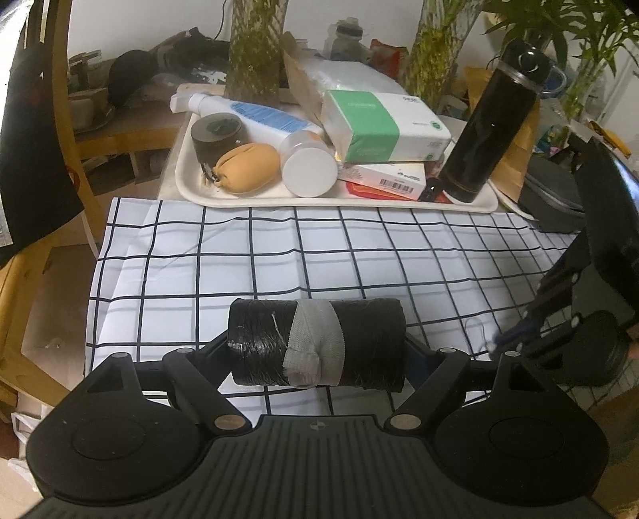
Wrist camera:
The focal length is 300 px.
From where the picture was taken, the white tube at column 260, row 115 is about 0.317m away.
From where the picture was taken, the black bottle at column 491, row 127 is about 0.285m away.
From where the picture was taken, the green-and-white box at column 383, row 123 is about 0.279m away.
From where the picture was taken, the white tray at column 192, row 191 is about 0.268m away.
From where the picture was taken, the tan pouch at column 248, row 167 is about 0.267m away.
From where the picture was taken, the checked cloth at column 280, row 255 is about 0.258m away.
